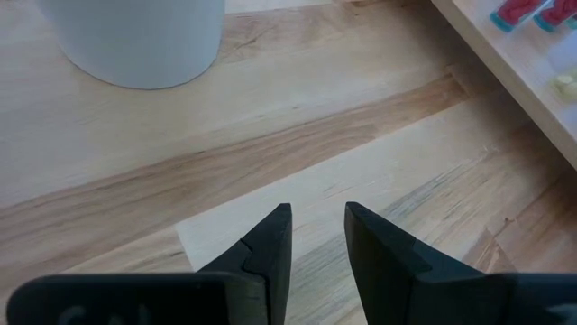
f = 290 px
Along the gripper's forward direction, how far do the fingertips have left to the white pot at column 142, row 43? [centimeters] Just the number. -> 4.8
Is the white pot at column 142, row 43 left or right of the robot hand? -> left
In the wrist camera, up or down from the end effector centerline, how far is the white pot at column 142, row 43? [centimeters] -> 6.2 up
